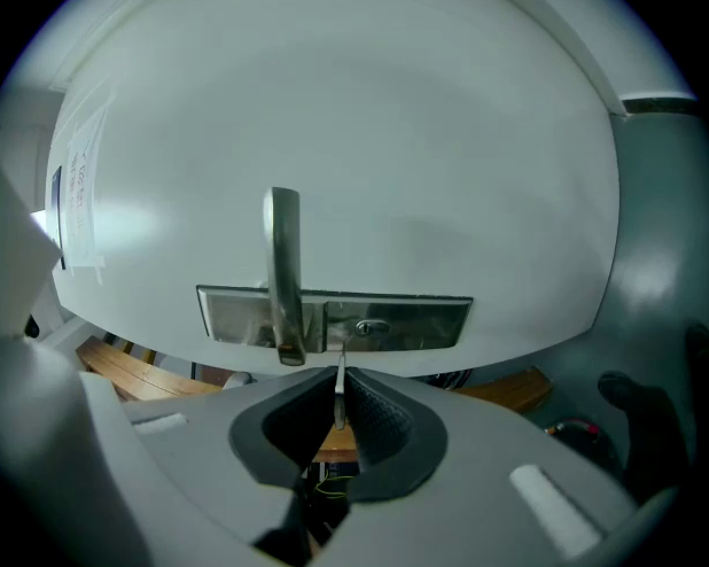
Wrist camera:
The camera sees the handle located at (283, 269) at a depth of 10.1cm.
The camera sees point (418, 319) at a depth of 19.5cm.
The plate located at (426, 321) sits 19.8cm from the camera.
The distance separating point (473, 147) and the plate located at (426, 321) is roughly 21.2cm.
The scene depth at point (476, 177) is 15.5cm.
The picture puts point (254, 259) at a depth of 16.0cm.
In the comparison between point (260, 251) and point (491, 261), the closer to the camera is point (260, 251).
